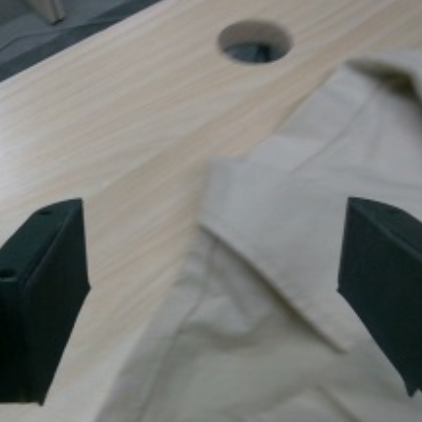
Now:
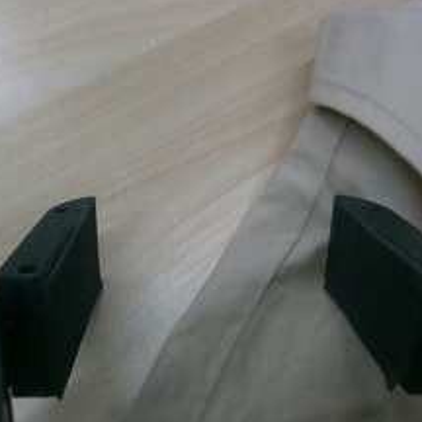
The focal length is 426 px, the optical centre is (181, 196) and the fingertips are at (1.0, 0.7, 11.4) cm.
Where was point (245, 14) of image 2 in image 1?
[165, 156]
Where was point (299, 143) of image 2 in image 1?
[194, 246]
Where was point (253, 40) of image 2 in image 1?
[170, 173]
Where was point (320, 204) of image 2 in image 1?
[209, 283]
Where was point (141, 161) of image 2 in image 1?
[99, 266]
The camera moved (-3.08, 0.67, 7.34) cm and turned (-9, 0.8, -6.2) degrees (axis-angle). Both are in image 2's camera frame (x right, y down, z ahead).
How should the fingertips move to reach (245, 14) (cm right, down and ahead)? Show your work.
In image 1: (165, 156)
Lens distortion: small
Corrected for the turn = (165, 156) rotated by (9, -0.8, 6.2) degrees = (167, 85)
Shift in x = 167 - 245 = -78 px
Pixels from centre = 167 - 181 = -14 px
Depth = (focal length * move right - pixels from centre * move ahead) / shift = (426 * (-3.08) - (-14) * 7.34) / (-78) = (-1312.08 - (-102.76)) / (-78) = -1209.32 / (-78) = 15.5 cm
Right of the camera = (x - centre x) * depth / focal length = (245 - 181) * 15.5 / 426 = 2.3 cm
Down from the camera = (y - centre y) * depth / focal length = (14 - 196) * 15.5 / 426 = -6.6 cm
Offset = (right, down, depth) - fingertips = (2.3, -6.6, 15.5) - (1.0, 0.7, 11.4) = (1.3, -7.3, 4.1) cm
Between the fingers? no
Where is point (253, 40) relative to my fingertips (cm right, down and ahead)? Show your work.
In image 1: (170, 173)
Lens distortion: small
Corrected for the turn = (170, 173) rotated by (9, -0.8, 6.2) degrees = (170, 103)
Shift in x = 170 - 253 = -83 px
Pixels from centre = 170 - 181 = -11 px
Depth = (focal length * move right - pixels from centre * move ahead) / shift = (426 * (-3.08) - (-11) * 7.34) / (-83) = (-1312.08 - (-80.74)) / (-83) = -1231.34 / (-83) = 14.8 cm
Right of the camera = (x - centre x) * depth / focal length = (253 - 181) * 14.8 / 426 = 2.5 cm
Down from the camera = (y - centre y) * depth / focal length = (40 - 196) * 14.8 / 426 = -5.4 cm
Offset = (right, down, depth) - fingertips = (2.5, -5.4, 14.8) - (1.0, 0.7, 11.4) = (1.5, -6.1, 3.4) cm
Between the fingers? no
